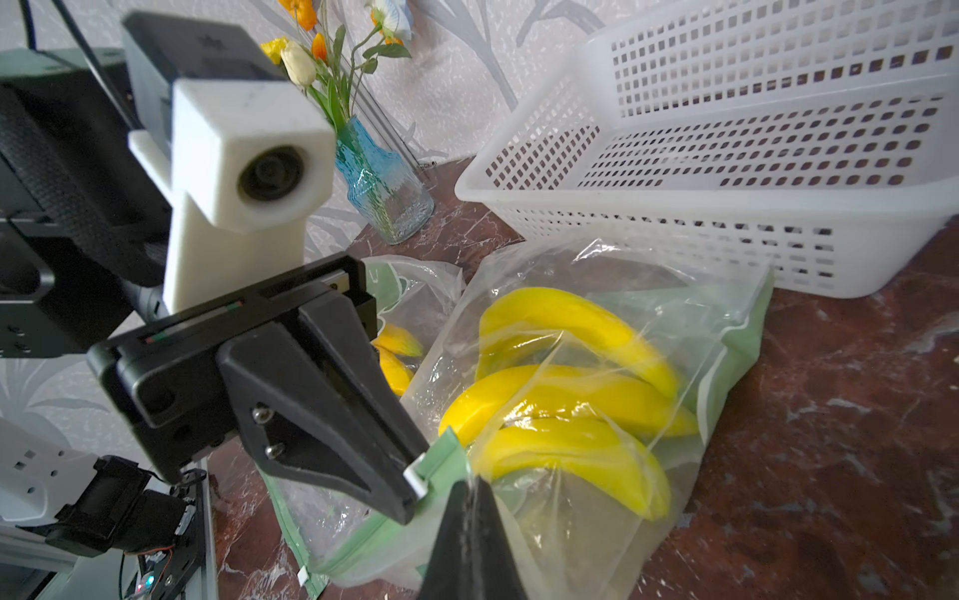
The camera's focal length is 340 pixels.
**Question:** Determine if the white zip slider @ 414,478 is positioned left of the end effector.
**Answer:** Yes.

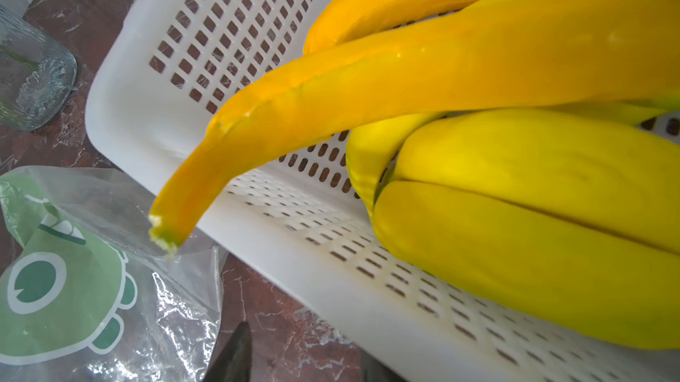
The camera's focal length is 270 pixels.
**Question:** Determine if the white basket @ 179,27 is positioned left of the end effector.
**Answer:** Yes.

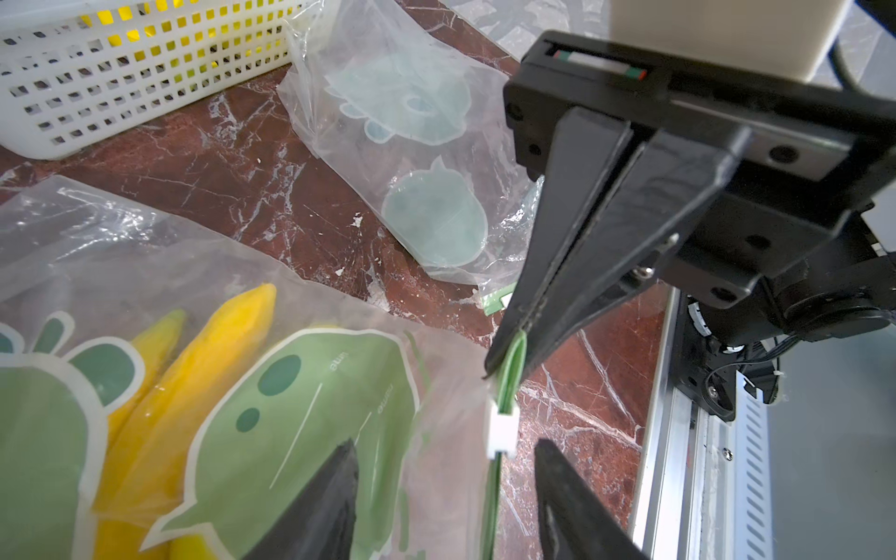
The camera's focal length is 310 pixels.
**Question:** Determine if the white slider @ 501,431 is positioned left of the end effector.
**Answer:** No.

